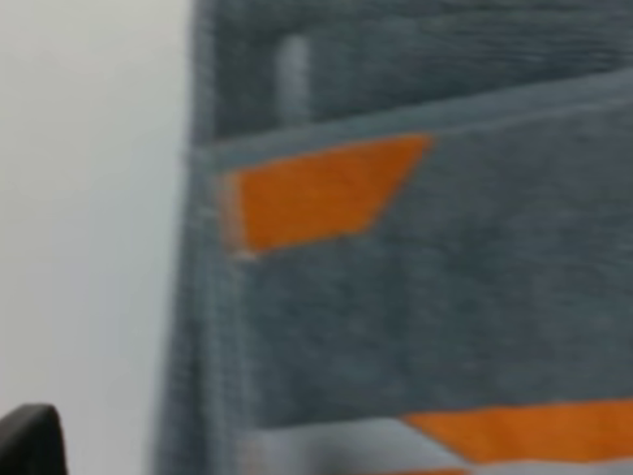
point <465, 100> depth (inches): 8
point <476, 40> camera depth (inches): 7
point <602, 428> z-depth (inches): 8
